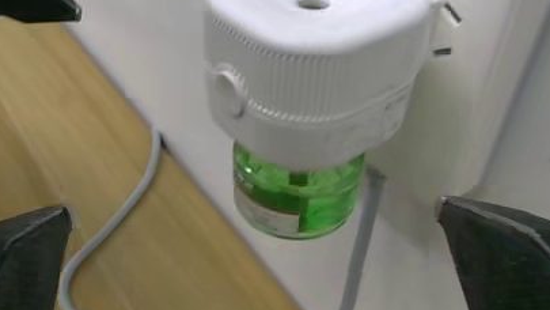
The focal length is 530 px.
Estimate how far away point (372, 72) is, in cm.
13.7
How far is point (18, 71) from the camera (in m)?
0.51
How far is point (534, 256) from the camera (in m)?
0.07
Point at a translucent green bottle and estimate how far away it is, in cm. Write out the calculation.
Location: (288, 204)
Edges: (235, 188), (355, 201)
Size in the image = √((355 − 235)² + (201 − 188)²) = 121 px
Actual size ≈ 4.1 cm
Depth = focal length × actual size / size in the image = 530 × 4.1 / 121 = 18.0 cm
